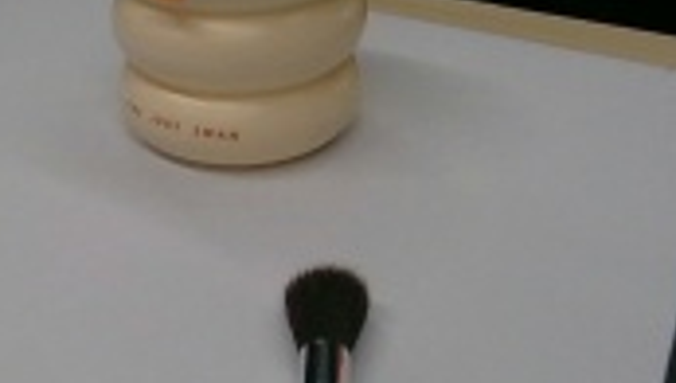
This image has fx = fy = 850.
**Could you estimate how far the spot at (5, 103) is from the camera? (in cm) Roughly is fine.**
38

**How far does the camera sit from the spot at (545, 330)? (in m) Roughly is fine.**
0.27

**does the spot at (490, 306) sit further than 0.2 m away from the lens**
yes

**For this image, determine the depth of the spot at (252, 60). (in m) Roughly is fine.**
0.31

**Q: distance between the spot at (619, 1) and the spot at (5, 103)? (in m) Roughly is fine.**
1.31

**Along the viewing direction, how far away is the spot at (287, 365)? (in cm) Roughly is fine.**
25

